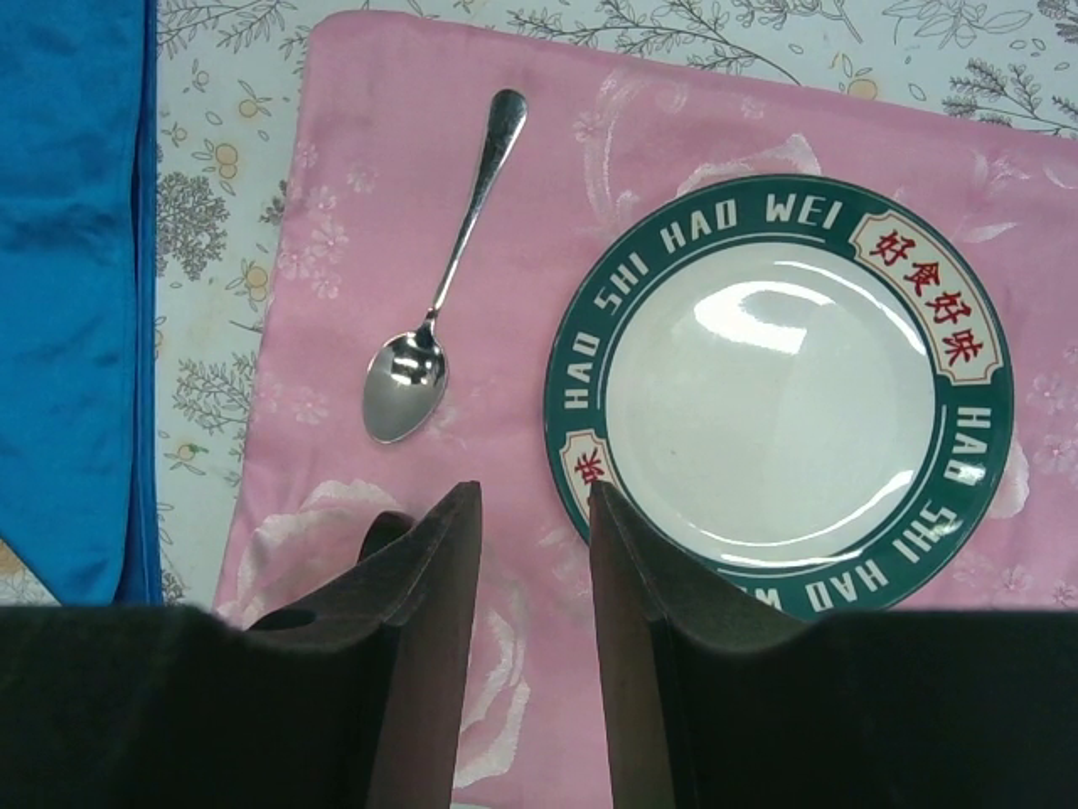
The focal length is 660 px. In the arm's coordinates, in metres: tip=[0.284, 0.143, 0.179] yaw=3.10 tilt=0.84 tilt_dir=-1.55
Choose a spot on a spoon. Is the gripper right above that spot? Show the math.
Spoon: at (410, 366)
Going straight down, the gripper lands at: (559, 443)
Error right in the picture ≈ -0.068 m
Error up in the picture ≈ 0.034 m
Picture right, in the arm's axes = (cos(yaw), sin(yaw)) = (cos(3.10), sin(3.10)) = (-0.999, 0.042)
Picture up, in the arm's axes = (-sin(yaw), cos(yaw)) = (-0.042, -0.999)
Move = error right × picture right + error up × picture up = -0.068 × (-0.999, 0.042) + 0.034 × (-0.042, -0.999) = (0.067, -0.037) m
Target = tip + move = (0.284, 0.143) + (0.067, -0.037) = (0.351, 0.106) m
Length of the move = √(0.067² + (-0.037)²) = 0.077 m
Lined up (within 0.02 m)? 0.077 ≥ 0.02, so no
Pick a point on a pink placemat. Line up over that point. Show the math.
Pink placemat: at (627, 133)
Going straight down, the gripper lands at: (559, 443)
Error right in the picture ≈ 0.029 m
Error up in the picture ≈ 0.139 m
Picture right, in the arm's axes = (cos(yaw), sin(yaw)) = (cos(3.10), sin(3.10)) = (-0.999, 0.042)
Picture up, in the arm's axes = (-sin(yaw), cos(yaw)) = (-0.042, -0.999)
Move = error right × picture right + error up × picture up = 0.029 × (-0.999, 0.042) + 0.139 × (-0.042, -0.999) = (-0.035, -0.138) m
Target = tip + move = (0.284, 0.143) + (-0.035, -0.138) = (0.249, 0.005) m
Length of the move = √((-0.035)² + (-0.138)²) = 0.142 m
Already lined up (within 0.02 m)? 0.142 ≥ 0.02, so no
